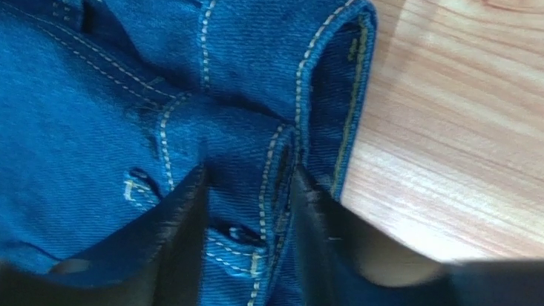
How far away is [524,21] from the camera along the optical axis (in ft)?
0.40

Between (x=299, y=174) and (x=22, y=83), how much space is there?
4.69 inches

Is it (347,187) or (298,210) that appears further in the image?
(347,187)

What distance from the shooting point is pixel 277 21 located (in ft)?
0.41

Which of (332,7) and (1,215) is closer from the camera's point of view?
(332,7)

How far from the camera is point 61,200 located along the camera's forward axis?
203 mm

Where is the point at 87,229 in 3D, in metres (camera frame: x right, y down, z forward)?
(-0.079, 0.032, 0.203)

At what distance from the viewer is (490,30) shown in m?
0.13

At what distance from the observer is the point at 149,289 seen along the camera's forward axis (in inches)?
2.48

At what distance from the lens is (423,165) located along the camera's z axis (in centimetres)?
15.6

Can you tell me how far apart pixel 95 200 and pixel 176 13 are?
0.09 meters

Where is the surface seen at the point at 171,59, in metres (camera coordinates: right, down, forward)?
(-0.033, -0.030, 0.153)

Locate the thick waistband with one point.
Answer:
[320,56]

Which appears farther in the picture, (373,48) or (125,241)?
(373,48)

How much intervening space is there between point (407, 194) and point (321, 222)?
0.08 meters

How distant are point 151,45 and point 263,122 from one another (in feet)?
0.17

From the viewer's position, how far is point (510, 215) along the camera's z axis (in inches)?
6.00

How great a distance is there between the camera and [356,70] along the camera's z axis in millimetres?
135
